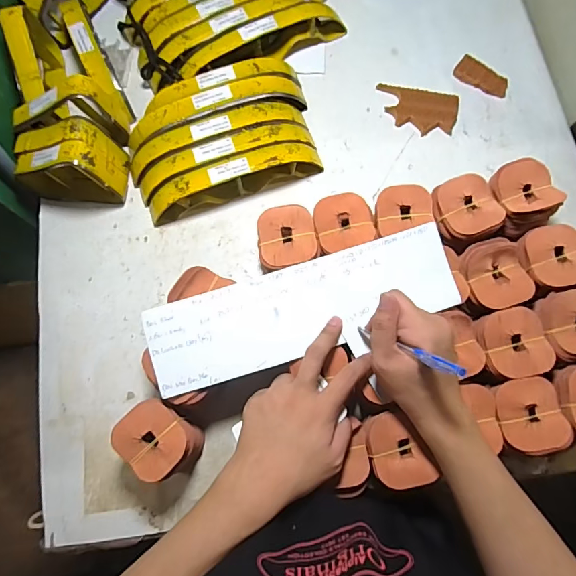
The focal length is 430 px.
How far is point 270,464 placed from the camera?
369 mm

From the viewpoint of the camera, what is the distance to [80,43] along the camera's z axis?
582 millimetres

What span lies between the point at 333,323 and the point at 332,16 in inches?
18.04

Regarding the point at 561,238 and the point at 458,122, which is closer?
the point at 561,238

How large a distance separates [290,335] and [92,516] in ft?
0.998

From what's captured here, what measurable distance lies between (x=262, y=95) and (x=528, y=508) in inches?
20.68

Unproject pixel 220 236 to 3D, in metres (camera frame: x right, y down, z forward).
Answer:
(-0.088, -0.068, 0.567)

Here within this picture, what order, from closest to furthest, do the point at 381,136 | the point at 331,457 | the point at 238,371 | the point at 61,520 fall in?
the point at 331,457 → the point at 238,371 → the point at 61,520 → the point at 381,136

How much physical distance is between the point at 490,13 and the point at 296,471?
0.699 meters

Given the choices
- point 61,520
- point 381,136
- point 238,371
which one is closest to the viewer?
point 238,371

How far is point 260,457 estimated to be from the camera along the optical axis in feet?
1.219

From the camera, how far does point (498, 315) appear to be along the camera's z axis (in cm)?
45.3

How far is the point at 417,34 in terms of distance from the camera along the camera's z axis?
64.2 cm

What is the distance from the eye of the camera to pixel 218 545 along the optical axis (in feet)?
1.115

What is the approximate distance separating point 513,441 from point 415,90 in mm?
467

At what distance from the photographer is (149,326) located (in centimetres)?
44.5

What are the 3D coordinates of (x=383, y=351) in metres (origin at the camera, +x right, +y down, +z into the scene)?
(0.085, 0.057, 0.387)

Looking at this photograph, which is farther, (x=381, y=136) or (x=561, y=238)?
(x=381, y=136)

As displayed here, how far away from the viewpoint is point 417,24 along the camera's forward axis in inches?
25.50

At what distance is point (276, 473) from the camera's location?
1.203 feet

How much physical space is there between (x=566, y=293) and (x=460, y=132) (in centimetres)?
26.9

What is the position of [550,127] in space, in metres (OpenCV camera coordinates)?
(0.363, -0.221, 0.599)

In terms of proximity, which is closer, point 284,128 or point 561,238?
point 561,238
